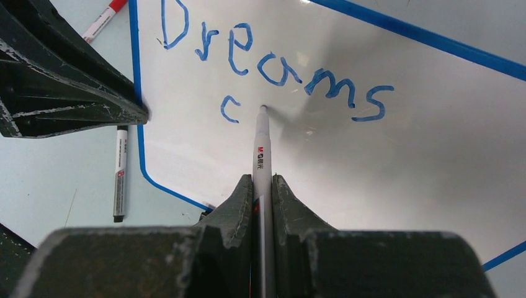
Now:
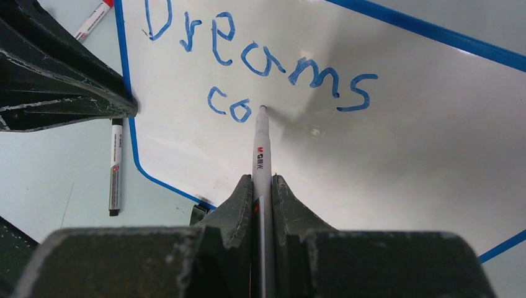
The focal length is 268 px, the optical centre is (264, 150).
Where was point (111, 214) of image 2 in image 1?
[115, 220]
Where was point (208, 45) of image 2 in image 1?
[224, 55]
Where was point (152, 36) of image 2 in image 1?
[166, 45]
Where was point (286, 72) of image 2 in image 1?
[302, 83]
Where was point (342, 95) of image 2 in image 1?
[357, 106]
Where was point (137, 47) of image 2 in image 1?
[150, 55]
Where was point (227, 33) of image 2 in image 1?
[244, 44]
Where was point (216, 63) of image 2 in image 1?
[232, 72]
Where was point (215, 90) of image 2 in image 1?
[229, 99]
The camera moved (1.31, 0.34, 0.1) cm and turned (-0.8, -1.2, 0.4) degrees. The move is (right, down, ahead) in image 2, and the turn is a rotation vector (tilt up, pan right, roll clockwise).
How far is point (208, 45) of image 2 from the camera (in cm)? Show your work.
Match in image 1: (224, 55)
Lens distortion: small
With the camera's turn undone = (224, 55) rotated by (0.8, 1.2, -0.4) degrees = (229, 51)
Shift in x = 229 − 208 = 21 px
Pixels from centre = 229 − 264 = -35 px
Depth = (focal length × move right − pixels from centre × move ahead) / shift = (268 × 1.31 − (-35) × 0.1) / 21 = (351.08 − (-3.5)) / 21 = 354.58 / 21 = 16.9 cm
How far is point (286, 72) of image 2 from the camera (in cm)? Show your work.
Match in image 1: (302, 83)
Lens distortion: small
With the camera's turn undone = (302, 83) rotated by (0.8, 1.2, -0.4) degrees = (307, 79)
Shift in x = 307 − 286 = 21 px
Pixels from centre = 307 − 264 = 43 px
Depth = (focal length × move right − pixels from centre × move ahead) / shift = (268 × 1.31 − 43 × 0.1) / 21 = (351.08 − 4.3) / 21 = 346.78 / 21 = 16.5 cm
